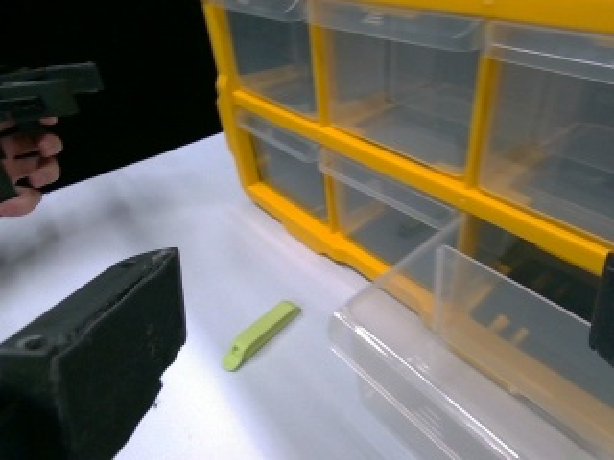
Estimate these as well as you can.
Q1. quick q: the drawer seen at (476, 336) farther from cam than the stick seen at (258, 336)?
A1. No

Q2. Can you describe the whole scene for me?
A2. A storage unit with a yellow frame and clear drawers stands on a pale surface, with one drawer pulled open. A small green object lies in front of it, and dark gripper parts show at the edges. At the upper left, a hand is visible near a dark device against a black background.

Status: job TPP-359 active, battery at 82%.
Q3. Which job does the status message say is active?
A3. TPP-359

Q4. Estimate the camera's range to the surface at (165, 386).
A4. 11.2 inches

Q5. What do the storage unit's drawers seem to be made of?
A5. They seem to be made of clear plastic.

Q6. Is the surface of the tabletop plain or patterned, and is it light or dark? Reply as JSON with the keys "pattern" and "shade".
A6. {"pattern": "plain", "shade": "light"}

